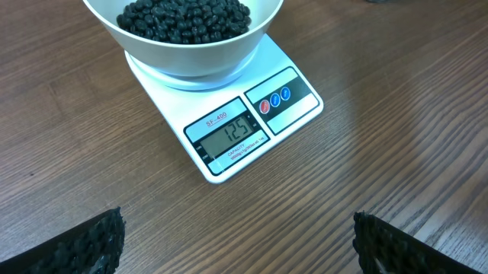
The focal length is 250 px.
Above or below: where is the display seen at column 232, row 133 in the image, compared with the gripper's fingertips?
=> above
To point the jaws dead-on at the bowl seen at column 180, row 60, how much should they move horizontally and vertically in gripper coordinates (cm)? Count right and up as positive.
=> [-4.8, 4.3]
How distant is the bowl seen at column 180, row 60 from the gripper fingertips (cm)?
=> 13.7
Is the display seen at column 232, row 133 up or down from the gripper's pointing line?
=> down
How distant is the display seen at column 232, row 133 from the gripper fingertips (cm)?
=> 15.2
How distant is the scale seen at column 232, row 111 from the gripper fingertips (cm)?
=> 16.5
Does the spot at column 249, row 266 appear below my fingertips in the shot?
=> yes
